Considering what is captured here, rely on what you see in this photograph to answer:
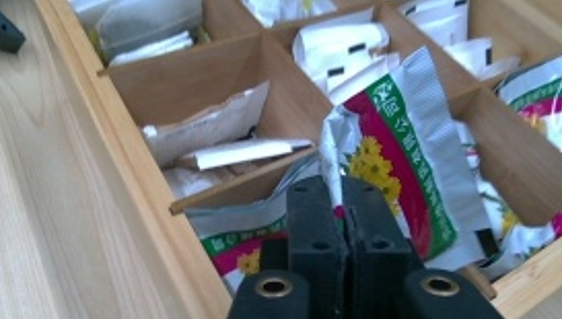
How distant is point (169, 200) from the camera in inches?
5.52

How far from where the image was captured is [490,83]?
19.4 cm

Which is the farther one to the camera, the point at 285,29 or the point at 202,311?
the point at 285,29

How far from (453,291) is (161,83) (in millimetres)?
152

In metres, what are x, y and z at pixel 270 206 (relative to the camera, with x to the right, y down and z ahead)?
(-0.003, 0.015, 0.144)

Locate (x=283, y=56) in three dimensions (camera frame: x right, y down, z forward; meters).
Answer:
(0.001, -0.043, 0.191)

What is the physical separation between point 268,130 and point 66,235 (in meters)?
0.108

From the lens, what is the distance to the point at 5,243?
0.204 m

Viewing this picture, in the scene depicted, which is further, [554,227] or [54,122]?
[54,122]

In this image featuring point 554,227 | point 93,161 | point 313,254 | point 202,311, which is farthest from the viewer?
point 93,161

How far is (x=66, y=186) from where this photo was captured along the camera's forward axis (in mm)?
227

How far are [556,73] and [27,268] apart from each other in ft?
0.856

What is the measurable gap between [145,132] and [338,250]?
12.5cm

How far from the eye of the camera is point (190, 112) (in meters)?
0.207

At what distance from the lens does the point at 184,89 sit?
0.198m

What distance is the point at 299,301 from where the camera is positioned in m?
0.066

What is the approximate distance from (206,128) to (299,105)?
0.043m

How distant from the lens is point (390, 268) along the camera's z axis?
2.96 inches

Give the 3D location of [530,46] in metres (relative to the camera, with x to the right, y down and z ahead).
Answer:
(0.134, -0.061, 0.238)

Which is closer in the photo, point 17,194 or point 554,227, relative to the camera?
point 554,227

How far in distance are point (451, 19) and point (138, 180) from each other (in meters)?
0.196

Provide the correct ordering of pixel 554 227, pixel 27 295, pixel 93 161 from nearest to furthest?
pixel 554 227 → pixel 27 295 → pixel 93 161

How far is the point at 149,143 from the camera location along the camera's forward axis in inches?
7.22
